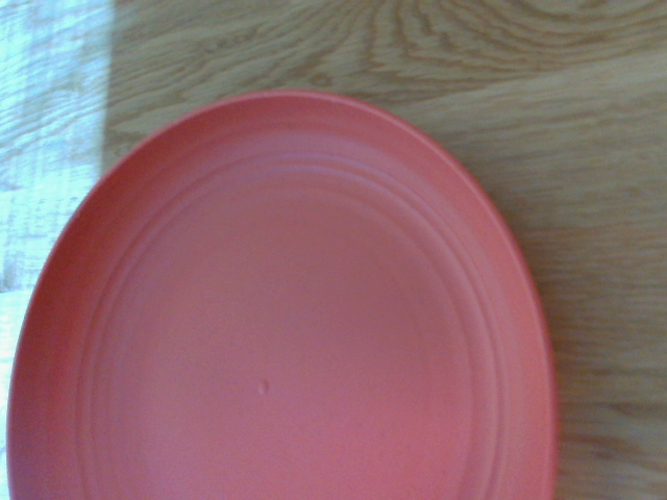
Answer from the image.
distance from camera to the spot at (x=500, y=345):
21 cm
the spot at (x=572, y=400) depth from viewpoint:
21 cm
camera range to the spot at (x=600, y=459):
20 cm
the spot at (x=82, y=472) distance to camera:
27 cm
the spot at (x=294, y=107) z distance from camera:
24 cm
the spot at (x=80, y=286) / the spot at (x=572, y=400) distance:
21 cm
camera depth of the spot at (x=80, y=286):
29 cm
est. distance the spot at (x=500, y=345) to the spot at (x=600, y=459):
5 cm
